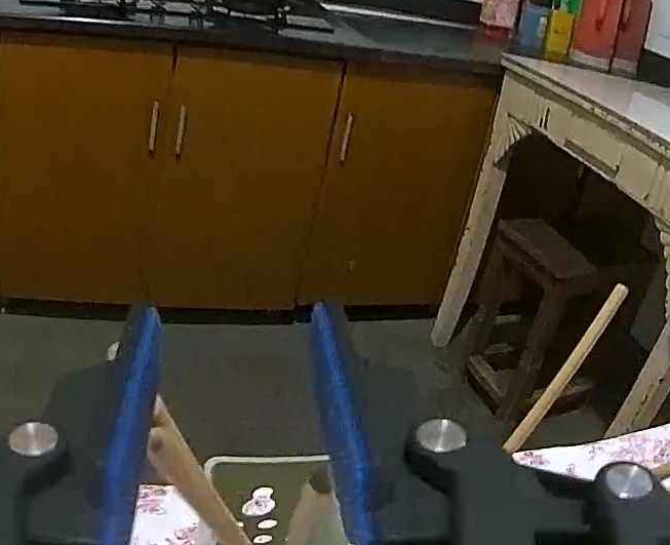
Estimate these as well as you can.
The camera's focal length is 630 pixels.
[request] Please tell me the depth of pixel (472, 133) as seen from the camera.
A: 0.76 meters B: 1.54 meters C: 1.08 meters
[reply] B
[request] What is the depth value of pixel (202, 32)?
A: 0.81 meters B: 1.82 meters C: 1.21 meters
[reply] C
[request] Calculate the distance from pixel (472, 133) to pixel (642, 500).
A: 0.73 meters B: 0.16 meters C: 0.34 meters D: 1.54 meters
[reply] D
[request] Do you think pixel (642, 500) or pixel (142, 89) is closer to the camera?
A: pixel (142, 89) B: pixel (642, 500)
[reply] B
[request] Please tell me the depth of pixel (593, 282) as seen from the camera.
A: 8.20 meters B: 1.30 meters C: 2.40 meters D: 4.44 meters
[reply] B
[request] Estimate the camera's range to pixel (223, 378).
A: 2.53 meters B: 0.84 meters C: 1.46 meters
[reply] C
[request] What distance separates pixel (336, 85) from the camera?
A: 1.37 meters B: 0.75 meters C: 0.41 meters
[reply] A
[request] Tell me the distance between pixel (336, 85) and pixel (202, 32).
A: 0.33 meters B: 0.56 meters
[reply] A
